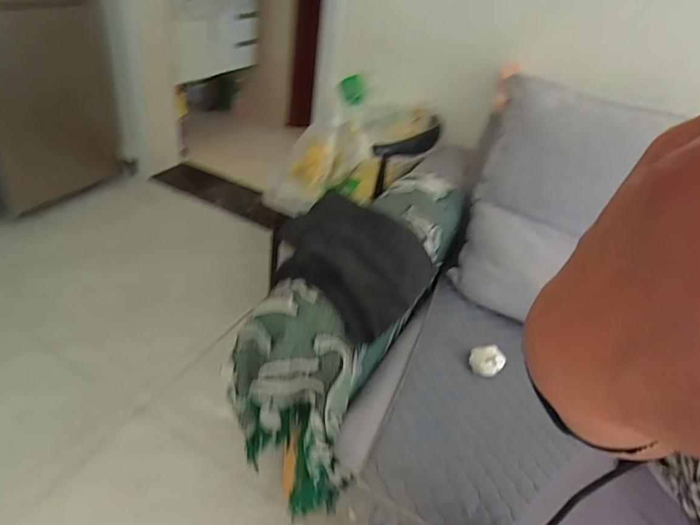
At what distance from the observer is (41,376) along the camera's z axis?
52.05 inches

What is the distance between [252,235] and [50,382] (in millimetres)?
1003

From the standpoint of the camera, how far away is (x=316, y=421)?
2.325 ft

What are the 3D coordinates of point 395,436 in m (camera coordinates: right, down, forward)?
(0.077, 0.301, 0.771)

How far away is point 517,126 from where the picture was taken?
996 mm

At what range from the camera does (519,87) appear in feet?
3.148

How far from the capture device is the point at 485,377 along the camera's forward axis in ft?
3.025

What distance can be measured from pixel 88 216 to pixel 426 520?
6.397 ft

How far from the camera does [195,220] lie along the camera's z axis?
2.097 meters

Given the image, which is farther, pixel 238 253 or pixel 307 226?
pixel 238 253

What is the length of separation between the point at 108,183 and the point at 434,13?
1.993m

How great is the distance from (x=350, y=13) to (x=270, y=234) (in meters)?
1.137

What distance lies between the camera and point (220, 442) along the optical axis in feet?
3.663

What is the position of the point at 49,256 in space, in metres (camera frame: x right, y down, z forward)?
(-1.241, -0.024, 1.753)

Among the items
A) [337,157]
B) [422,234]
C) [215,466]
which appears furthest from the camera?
[337,157]

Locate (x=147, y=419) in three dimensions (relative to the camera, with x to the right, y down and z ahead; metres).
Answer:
(-0.546, 0.423, 1.161)

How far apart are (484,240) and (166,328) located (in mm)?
1058

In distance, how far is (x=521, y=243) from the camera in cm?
102.9

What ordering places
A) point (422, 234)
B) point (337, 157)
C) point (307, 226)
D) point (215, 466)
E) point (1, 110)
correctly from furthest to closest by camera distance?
point (1, 110)
point (337, 157)
point (215, 466)
point (422, 234)
point (307, 226)

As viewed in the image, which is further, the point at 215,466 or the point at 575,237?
the point at 215,466

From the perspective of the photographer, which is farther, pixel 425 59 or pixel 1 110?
pixel 1 110

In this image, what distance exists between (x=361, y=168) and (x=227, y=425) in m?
0.792

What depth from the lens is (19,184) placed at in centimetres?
196.2
